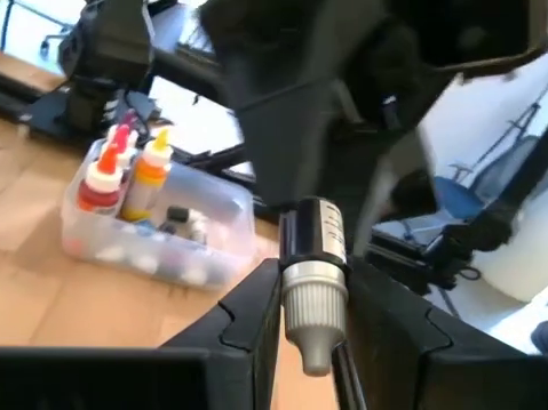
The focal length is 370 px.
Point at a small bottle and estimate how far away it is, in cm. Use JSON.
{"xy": [97, 194], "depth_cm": 31.5}
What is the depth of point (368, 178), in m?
0.165
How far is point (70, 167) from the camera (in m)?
0.435
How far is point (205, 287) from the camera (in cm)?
39.1
